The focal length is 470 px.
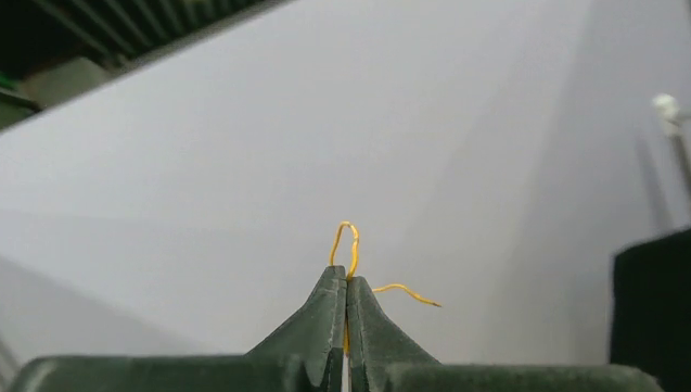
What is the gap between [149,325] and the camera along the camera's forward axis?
0.664 m

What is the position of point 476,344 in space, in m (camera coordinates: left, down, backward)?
(-0.222, 0.252, -0.776)

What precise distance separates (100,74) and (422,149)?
3710mm

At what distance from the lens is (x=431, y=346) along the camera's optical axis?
76.0 centimetres

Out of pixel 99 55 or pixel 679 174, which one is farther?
pixel 99 55

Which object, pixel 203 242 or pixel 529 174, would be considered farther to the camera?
pixel 529 174

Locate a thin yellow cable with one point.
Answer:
(346,241)

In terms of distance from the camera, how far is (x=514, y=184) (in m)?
0.766

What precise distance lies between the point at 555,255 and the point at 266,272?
0.488 meters

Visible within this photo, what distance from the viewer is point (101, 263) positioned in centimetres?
64.5

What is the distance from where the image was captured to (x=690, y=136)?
0.823 m

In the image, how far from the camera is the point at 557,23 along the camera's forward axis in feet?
2.483

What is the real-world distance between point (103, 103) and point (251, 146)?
199 millimetres

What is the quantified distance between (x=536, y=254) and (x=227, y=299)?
510mm

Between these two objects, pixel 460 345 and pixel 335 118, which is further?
pixel 460 345

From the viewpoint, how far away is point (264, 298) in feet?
2.284

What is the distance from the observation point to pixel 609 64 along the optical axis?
78.2cm

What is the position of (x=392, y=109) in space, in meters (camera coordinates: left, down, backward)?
(-0.070, -0.130, -0.714)
